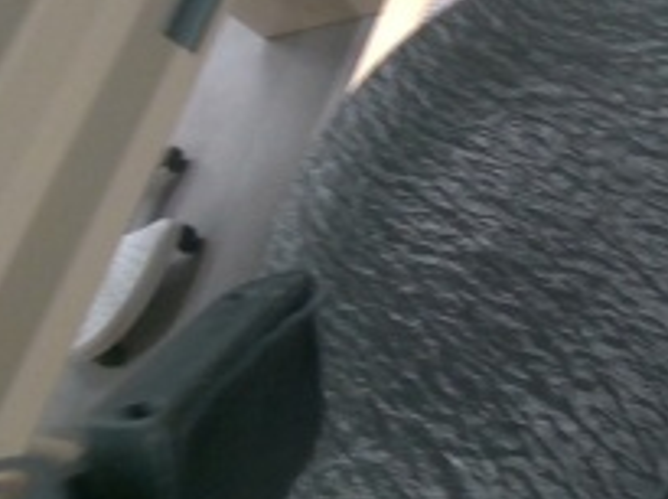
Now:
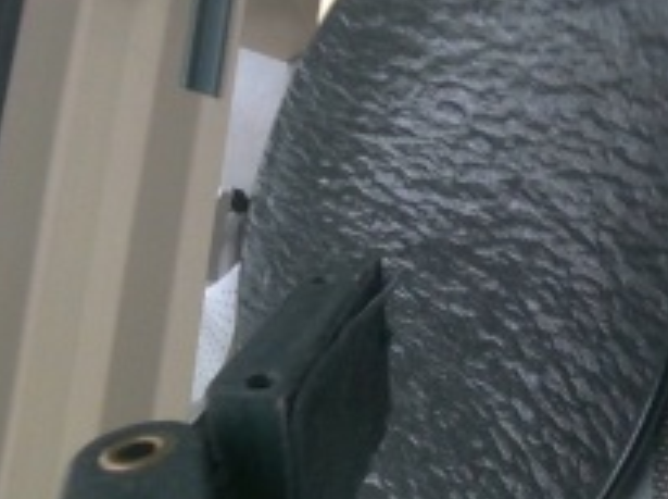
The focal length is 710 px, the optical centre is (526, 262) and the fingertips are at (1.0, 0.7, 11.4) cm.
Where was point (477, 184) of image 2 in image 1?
[549, 214]
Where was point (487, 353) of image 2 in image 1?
[531, 366]
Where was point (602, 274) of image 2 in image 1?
out of view
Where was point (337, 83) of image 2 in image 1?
[417, 86]
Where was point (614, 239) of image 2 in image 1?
out of view
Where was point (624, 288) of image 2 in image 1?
out of view
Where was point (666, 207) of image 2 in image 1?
out of view
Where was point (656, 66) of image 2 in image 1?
out of view
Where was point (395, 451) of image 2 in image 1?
[409, 435]
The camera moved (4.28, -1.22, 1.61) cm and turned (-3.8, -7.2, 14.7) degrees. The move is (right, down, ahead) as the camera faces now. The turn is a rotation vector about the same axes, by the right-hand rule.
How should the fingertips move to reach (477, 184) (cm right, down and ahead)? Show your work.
Match in image 1: (549, 214)
Lens distortion: small
Corrected for the turn = (549, 214) rotated by (3.8, 7.2, -14.7) degrees = (619, 150)
Parallax in x = 619 - 477 = 142 px
Pixels from centre = 619 - 526 = 93 px
Depth = (focal length * move right - pixels from centre * move ahead) / parallax = (710 * 4.28 - 93 * 1.61) / 142 = (3038.8 - 149.73) / 142 = 2889.07 / 142 = 20.3 cm
Right of the camera = (x - centre x) * depth / focal length = (477 - 526) * 20.3 / 710 = -1.4 cm
Down from the camera = (y - centre y) * depth / focal length = (184 - 262) * 20.3 / 710 = -2.2 cm
Offset = (right, down, depth) - fingertips = (-1.4, -2.2, 20.3) - (1.0, 0.7, 11.4) = (-2.4, -2.9, 8.9) cm
Between the fingers? no
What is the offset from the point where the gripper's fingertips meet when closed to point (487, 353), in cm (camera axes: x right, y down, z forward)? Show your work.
Match in image 1: (531, 366)
Lens distortion: small
Corrected for the turn = (531, 366) rotated by (3.8, 7.2, -14.7) degrees = (640, 304)
Parallax in x = 640 - 487 = 153 px
Pixels from centre = 640 - 526 = 114 px
Depth = (focal length * move right - pixels from centre * move ahead) / parallax = (710 * 4.28 - 114 * 1.61) / 153 = (3038.8 - 183.54) / 153 = 2855.26 / 153 = 18.7 cm
Right of the camera = (x - centre x) * depth / focal length = (487 - 526) * 18.7 / 710 = -1.0 cm
Down from the camera = (y - centre y) * depth / focal length = (353 - 262) * 18.7 / 710 = 2.4 cm
Offset = (right, down, depth) - fingertips = (-1.0, 2.4, 18.7) - (1.0, 0.7, 11.4) = (-2.0, 1.7, 7.3) cm
Between the fingers? no
